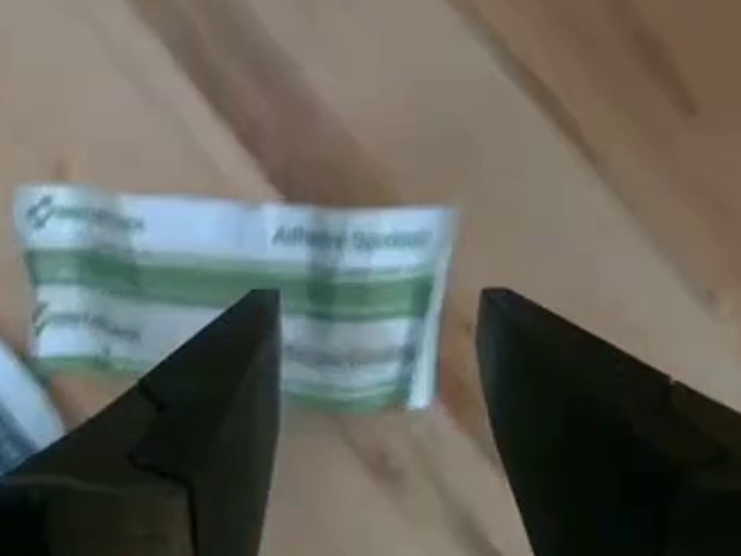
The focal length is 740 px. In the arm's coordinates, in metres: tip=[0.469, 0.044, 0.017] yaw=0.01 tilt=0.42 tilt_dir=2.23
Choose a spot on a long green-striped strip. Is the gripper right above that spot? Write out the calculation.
Long green-striped strip: pixel (334, 295)
Going straight down, the gripper lands at: (408, 293)
Error right in the image ~ -0.013 m
Error up in the image ~ 0.000 m
Image right, in the arm's axes = (cos(yaw), sin(yaw)) = (cos(0.01), sin(0.01)) = (1.000, 0.010)
Image up, in the arm's axes = (-sin(yaw), cos(yaw)) = (-0.010, 1.000)
Move = error right * image right + error up * image up = -0.013 * (1.000, 0.010) + 0.000 * (-0.010, 1.000) = (-0.013, 0.000) m
New position = tip + move = (0.469, 0.044) + (-0.013, 0.000) = (0.456, 0.044) m
Length of the move = sqrt((-0.013)**2 + 0.000**2) = 0.013 m
Lined up (within 0.02 m)? 0.013 < 0.02, so yes
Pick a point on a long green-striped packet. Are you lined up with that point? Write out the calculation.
Long green-striped packet: pixel (140, 260)
Going straight down, the gripper lands at: (408, 293)
Error right in the image ~ -0.048 m
Error up in the image ~ 0.005 m
Image right, in the arm's axes = (cos(yaw), sin(yaw)) = (cos(0.01), sin(0.01)) = (1.000, 0.010)
Image up, in the arm's axes = (-sin(yaw), cos(yaw)) = (-0.010, 1.000)
Move = error right * image right + error up * image up = -0.048 * (1.000, 0.010) + 0.005 * (-0.010, 1.000) = (-0.048, 0.005) m
New position = tip + move = (0.469, 0.044) + (-0.048, 0.005) = (0.421, 0.049) m
Length of the move = sqrt((-0.048)**2 + 0.005**2) = 0.048 m
Lined up (within 0.02 m)? 0.048 >= 0.02, so no
